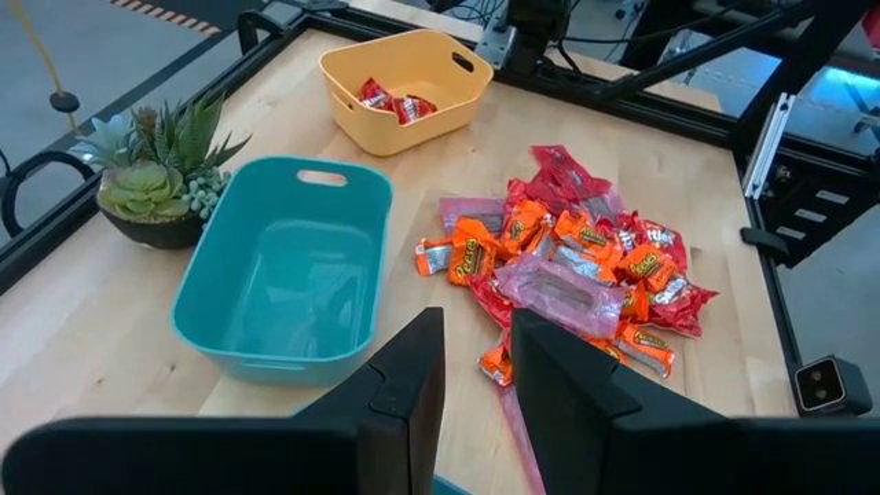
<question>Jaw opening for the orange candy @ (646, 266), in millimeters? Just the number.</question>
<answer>48</answer>
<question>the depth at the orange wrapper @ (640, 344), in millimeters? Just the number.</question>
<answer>425</answer>
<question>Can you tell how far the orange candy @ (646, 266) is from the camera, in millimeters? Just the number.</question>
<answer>478</answer>
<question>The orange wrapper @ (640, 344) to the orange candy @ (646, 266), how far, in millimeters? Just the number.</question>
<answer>95</answer>
